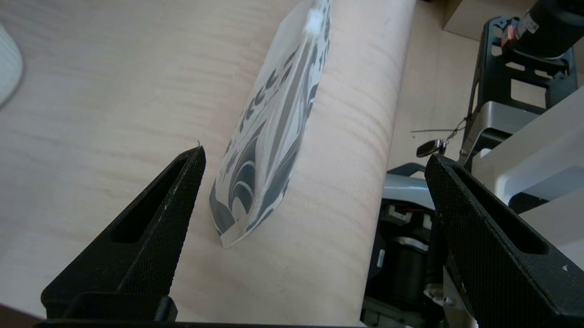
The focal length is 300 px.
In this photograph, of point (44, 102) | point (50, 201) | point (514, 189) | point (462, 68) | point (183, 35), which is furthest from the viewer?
point (462, 68)

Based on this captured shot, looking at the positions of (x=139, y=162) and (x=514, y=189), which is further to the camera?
(x=514, y=189)

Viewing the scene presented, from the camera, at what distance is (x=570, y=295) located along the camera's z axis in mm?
65

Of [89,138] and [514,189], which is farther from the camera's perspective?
[514,189]

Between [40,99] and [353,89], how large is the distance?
0.702ft

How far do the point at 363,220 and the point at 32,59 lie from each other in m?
0.250

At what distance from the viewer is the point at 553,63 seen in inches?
18.71

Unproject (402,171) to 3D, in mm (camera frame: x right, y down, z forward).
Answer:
(297, 5, 800)

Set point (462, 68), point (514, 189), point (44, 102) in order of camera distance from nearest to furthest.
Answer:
point (44, 102)
point (514, 189)
point (462, 68)

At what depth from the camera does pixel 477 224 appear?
0.286ft

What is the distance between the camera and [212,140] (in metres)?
0.193

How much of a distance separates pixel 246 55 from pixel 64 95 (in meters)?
0.126

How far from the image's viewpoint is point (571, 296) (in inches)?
2.53

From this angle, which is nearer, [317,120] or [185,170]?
[185,170]

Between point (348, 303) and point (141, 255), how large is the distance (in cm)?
12.8

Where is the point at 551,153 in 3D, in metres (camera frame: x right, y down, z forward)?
(0.258, -0.015, 0.291)

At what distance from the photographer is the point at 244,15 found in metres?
0.245

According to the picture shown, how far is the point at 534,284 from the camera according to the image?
6.7cm

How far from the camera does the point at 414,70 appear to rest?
1316 millimetres

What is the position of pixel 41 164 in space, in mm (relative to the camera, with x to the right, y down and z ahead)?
(-148, -3, 173)

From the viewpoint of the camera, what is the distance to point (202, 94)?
207 millimetres

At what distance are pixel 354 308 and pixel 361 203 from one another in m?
0.062

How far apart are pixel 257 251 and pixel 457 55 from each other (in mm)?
1590
